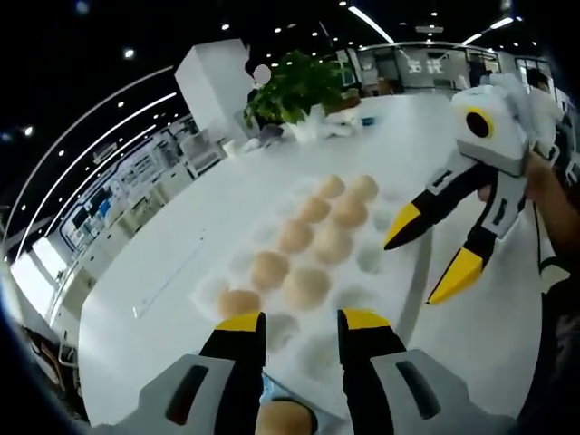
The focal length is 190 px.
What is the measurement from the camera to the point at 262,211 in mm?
375

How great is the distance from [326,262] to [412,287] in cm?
9.6

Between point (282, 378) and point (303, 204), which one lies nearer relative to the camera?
point (282, 378)

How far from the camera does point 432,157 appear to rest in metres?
0.316

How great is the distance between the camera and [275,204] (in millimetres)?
318

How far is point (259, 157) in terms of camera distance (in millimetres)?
715

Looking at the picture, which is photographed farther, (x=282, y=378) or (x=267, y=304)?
(x=267, y=304)

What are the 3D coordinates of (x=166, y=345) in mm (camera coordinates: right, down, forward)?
(-195, 185, 193)

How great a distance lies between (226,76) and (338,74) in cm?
291.1

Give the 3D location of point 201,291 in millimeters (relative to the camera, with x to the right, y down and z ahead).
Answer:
(-124, 90, 217)

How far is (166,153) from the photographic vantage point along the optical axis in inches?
97.95

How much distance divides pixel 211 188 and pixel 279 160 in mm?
267

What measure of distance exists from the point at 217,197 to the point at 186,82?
11.516 feet

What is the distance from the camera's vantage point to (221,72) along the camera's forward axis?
224.2cm

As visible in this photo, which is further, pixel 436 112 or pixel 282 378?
pixel 436 112

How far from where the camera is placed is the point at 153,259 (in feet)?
1.336

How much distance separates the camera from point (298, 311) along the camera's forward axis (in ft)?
0.523
